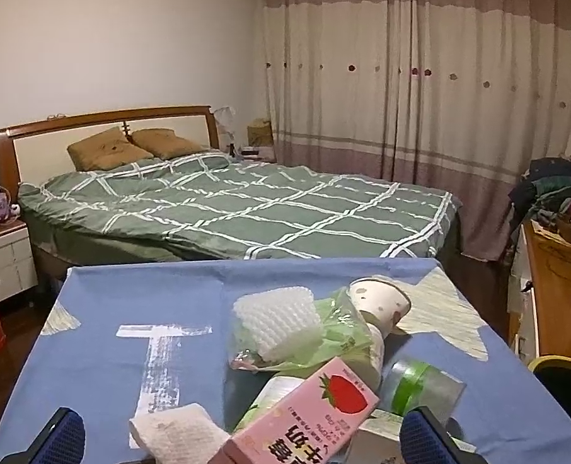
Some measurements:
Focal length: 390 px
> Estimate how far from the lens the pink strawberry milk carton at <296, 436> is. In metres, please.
Roughly 0.199 metres from the viewpoint.
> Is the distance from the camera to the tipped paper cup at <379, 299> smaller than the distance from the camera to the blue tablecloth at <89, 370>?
no
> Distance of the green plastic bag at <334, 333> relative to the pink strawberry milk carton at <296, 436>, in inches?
Approximately 5.5 inches.
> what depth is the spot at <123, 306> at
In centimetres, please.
Depth: 49.1 centimetres.
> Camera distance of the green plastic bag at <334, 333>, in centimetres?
The depth is 33.1 centimetres.
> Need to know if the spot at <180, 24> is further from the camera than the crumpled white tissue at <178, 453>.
yes
